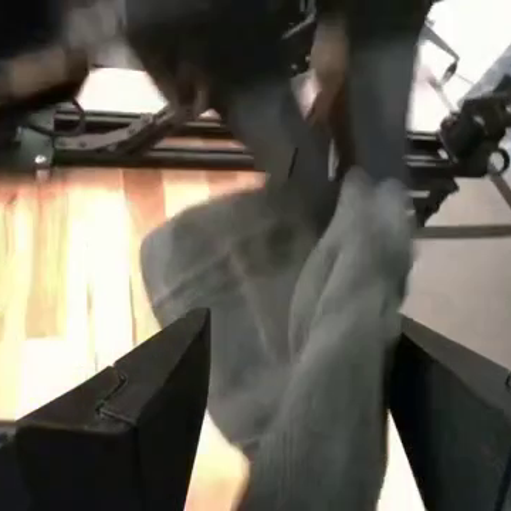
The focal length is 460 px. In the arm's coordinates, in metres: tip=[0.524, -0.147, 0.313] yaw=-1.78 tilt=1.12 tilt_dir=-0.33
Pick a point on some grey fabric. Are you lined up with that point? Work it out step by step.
Grey fabric: pixel (300, 409)
Going straight down, the gripper lands at: (299, 339)
Offset right in the image ≈ -0.004 m
Offset up in the image ≈ -0.022 m
Image right, in the arm's axes = (cos(yaw), sin(yaw)) = (cos(-1.78), sin(-1.78)) = (-0.208, -0.978)
Image up, in the arm's axes = (-sin(yaw), cos(yaw)) = (0.978, -0.208)
Move = offset right × image right + offset up × image up = -0.004 × (-0.208, -0.978) + (-0.022) × (0.978, -0.208) = (-0.021, 0.008) m
Goal = tip + move = (0.524, -0.147) + (-0.021, 0.008) = (0.503, -0.139) m
Distance to move = √((-0.021)² + 0.008²) = 0.022 m
Lined up (within 0.02 m)? 0.022 ≥ 0.02, so no
